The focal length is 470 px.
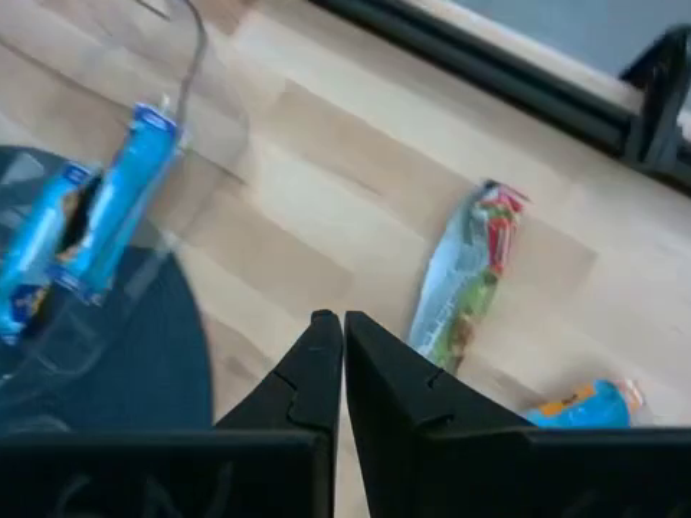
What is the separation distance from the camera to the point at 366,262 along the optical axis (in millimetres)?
298

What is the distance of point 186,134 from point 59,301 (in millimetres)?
146

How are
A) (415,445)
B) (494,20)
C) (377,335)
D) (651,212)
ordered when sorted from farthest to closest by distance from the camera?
(494,20) → (651,212) → (377,335) → (415,445)

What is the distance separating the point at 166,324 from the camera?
0.305 m

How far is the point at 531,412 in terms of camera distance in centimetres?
26.9

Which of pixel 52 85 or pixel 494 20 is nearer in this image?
pixel 494 20

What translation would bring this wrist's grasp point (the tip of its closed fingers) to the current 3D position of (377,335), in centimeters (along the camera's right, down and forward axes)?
(0.5, -0.3, -1.8)

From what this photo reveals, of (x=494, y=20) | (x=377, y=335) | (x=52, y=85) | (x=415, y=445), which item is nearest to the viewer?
(x=415, y=445)

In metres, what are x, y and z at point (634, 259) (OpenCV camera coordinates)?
(0.163, 0.000, 0.279)

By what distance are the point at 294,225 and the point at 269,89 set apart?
3.77 inches

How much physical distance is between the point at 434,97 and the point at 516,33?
0.061m

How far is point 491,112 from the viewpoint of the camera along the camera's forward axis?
0.297 metres

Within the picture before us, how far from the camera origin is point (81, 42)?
1.107 ft

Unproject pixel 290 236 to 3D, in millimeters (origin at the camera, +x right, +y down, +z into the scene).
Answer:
(-37, -15, 305)

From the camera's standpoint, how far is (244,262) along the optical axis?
307 mm

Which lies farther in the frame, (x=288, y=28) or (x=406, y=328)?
(x=288, y=28)

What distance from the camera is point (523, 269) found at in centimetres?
28.6

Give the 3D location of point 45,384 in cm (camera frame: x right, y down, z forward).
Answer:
(-20.9, 8.8, 30.8)

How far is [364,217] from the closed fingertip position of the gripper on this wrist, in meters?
0.196

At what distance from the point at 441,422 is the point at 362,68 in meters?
0.288

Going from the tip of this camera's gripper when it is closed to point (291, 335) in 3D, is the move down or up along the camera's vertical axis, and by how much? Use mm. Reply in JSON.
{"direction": "down", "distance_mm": 31}

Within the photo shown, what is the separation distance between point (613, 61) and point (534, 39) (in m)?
0.048

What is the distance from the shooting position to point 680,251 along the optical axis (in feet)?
0.908

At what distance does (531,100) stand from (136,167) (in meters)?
0.248

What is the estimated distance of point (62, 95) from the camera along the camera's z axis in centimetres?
33.5

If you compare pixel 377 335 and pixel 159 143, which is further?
pixel 159 143

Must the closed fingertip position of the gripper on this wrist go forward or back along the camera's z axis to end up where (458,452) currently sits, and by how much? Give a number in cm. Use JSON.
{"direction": "back", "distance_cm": 5.6}
